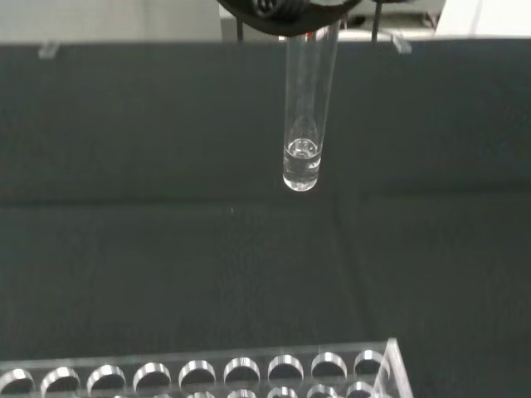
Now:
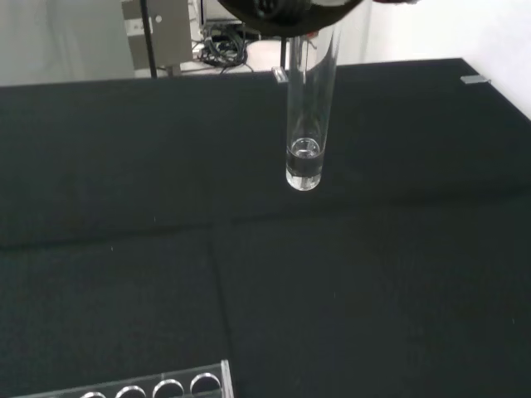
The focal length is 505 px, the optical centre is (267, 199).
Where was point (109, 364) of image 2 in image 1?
[235, 330]
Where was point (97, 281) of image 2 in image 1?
[218, 242]
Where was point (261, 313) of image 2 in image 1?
[401, 293]
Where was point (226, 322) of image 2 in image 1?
[362, 300]
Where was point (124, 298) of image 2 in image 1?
[247, 262]
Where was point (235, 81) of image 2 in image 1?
[351, 51]
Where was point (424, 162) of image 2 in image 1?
out of view
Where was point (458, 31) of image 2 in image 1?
out of view
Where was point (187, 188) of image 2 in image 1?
hidden
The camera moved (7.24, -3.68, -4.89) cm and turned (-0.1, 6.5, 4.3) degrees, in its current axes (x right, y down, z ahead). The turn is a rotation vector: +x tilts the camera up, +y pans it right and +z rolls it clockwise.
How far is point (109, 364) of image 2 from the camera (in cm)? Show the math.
In image 1: (235, 330)
Lens distortion: small
Without the rotation = (235, 330) rotated by (0.1, -6.5, -4.3) degrees = (187, 335)
Parallax in x = 187 − 109 = 78 px
Pixels from centre = 187 − 267 = -80 px
Depth = (focal length × move right − pixels from centre × move ahead) ÷ parallax = (505 × 7.24 − (-80) × (-4.89)) ÷ 78 = (3656.2 − 391.2) ÷ 78 = 3265 ÷ 78 = 41.9 cm
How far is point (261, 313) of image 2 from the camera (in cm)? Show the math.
In image 1: (401, 293)
Lens distortion: small
Without the rotation = (401, 293) rotated by (0.1, -6.5, -4.3) degrees = (348, 282)
Parallax in x = 348 − 261 = 87 px
Pixels from centre = 348 − 267 = 81 px
Depth = (focal length × move right − pixels from centre × move ahead) ÷ parallax = (505 × 7.24 − 81 × (-4.89)) ÷ 87 = (3656.2 − (-396.09)) ÷ 87 = 4052.29 ÷ 87 = 46.6 cm
